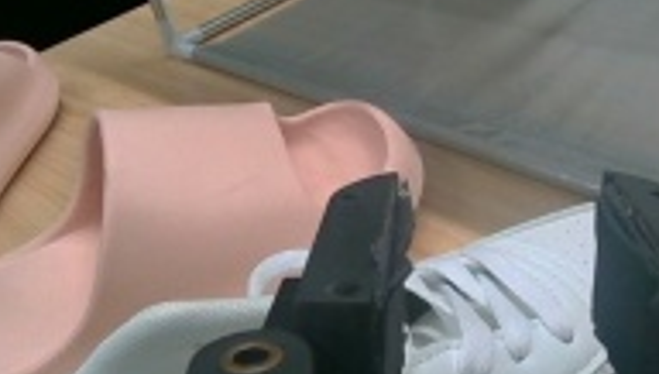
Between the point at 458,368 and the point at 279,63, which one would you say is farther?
the point at 279,63

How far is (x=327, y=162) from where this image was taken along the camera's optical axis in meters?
0.351

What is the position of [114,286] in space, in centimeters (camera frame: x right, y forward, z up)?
(-7.3, 27.4, -3.5)

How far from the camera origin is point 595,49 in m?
0.424

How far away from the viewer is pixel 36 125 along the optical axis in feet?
1.571

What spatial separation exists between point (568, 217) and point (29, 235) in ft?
0.926

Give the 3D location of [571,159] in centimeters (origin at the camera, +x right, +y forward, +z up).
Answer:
(11.6, 34.6, 1.3)

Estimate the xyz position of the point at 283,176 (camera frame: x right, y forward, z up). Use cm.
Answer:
(-1.7, 30.2, 0.4)

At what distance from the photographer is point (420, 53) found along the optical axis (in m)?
0.469

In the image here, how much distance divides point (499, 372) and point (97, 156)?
21.3 centimetres

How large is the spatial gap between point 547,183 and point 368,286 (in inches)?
11.03

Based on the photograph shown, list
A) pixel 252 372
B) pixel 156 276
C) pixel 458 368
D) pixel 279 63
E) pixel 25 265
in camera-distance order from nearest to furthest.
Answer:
pixel 252 372 → pixel 458 368 → pixel 156 276 → pixel 25 265 → pixel 279 63

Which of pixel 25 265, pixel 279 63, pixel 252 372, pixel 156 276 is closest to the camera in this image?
pixel 252 372

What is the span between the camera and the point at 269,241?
0.289 m

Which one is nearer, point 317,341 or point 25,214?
point 317,341

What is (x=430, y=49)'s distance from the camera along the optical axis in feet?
1.538

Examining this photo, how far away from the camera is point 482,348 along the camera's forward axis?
0.556 ft

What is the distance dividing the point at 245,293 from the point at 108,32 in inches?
15.28

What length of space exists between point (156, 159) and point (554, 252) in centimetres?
15.4

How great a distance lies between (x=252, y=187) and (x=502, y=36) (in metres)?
0.237

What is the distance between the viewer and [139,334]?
17.1cm

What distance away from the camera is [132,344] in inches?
6.79

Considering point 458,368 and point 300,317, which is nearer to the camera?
point 300,317
